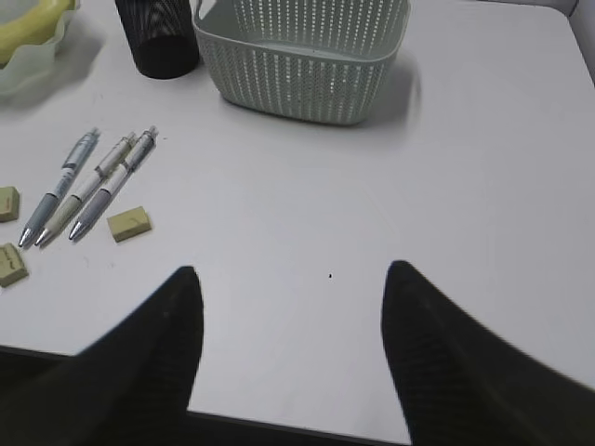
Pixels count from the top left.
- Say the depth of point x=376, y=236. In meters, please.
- Approx. 0.393 m.
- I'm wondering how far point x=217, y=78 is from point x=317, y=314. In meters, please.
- Approx. 0.260 m.
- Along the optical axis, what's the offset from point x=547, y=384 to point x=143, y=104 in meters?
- Approx. 0.423 m.
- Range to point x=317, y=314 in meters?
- Approx. 0.349 m.
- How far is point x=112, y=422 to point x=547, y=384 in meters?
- Approx. 0.063 m.
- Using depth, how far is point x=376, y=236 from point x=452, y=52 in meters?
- Approx. 0.289 m.
